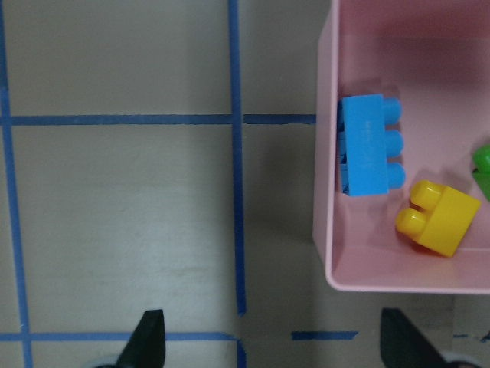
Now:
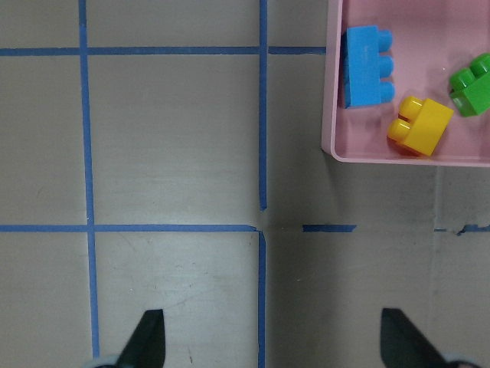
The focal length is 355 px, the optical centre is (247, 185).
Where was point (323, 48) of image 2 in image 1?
[312, 116]
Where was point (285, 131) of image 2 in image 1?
[266, 219]
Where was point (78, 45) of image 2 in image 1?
[1, 114]
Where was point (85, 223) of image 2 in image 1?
[18, 331]
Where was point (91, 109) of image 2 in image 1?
[20, 193]
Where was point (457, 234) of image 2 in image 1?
[481, 340]
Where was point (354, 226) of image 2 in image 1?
[356, 333]
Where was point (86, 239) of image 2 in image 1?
[20, 350]
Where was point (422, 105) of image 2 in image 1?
[440, 194]
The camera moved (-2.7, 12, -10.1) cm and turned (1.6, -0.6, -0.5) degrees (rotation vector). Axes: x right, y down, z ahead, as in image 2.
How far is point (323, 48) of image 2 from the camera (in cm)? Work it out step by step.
In image 1: (312, 116)
Lens distortion: small
Without the rotation = (312, 116) rotated by (-1.6, 0.6, 0.5) degrees = (316, 127)
Shift in y = 127 - 48 = 79 px
Pixels from centre = 127 - 185 = -58 px
Depth = (focal length * move down - pixels from centre * move ahead) / shift = (355 * 12 - (-58) * (-10.1)) / 79 = (4260 - 585.8) / 79 = 3674.2 / 79 = 46.5 cm
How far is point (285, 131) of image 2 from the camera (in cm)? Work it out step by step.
In image 1: (266, 219)
Lens distortion: small
Without the rotation = (266, 219) rotated by (-1.6, 0.6, 0.5) degrees = (269, 229)
Shift in y = 229 - 131 = 98 px
Pixels from centre = 229 - 185 = 44 px
Depth = (focal length * move down - pixels from centre * move ahead) / shift = (355 * 12 - 44 * (-10.1)) / 98 = (4260 - (-444.4)) / 98 = 4704.4 / 98 = 48.0 cm
